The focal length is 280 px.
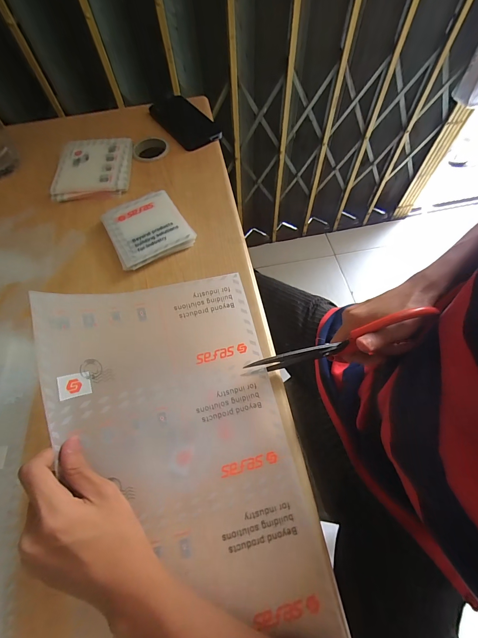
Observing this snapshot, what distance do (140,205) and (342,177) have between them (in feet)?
3.35

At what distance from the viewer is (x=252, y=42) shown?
850mm

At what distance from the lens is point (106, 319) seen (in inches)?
11.19

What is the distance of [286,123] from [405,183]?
0.66 m

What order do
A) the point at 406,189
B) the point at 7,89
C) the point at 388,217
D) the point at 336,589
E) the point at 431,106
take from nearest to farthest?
the point at 336,589
the point at 7,89
the point at 431,106
the point at 406,189
the point at 388,217

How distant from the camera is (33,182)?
457 mm

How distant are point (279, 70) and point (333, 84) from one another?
331 mm

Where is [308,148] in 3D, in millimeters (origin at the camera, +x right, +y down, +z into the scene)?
(266, -656, 1077)

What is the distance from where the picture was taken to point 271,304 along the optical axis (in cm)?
59.3

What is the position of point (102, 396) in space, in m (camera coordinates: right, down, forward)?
(-0.131, 0.075, 0.269)

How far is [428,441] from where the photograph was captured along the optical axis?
0.28 m

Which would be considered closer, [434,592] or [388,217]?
[434,592]

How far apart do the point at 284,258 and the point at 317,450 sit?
0.94 metres

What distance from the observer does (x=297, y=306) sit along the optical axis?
57.6cm

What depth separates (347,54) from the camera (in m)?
0.79

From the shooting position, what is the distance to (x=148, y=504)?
258 millimetres

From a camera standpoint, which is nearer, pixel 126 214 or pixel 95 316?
pixel 95 316

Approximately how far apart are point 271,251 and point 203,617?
4.163 ft

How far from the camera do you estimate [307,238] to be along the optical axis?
1372 mm

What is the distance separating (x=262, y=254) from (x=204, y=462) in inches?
45.36

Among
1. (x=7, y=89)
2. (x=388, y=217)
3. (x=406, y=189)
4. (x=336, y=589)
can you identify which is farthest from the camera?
(x=388, y=217)

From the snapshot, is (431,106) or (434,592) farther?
(431,106)

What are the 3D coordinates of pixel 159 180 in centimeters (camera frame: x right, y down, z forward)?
(-12.9, -22.4, 45.5)
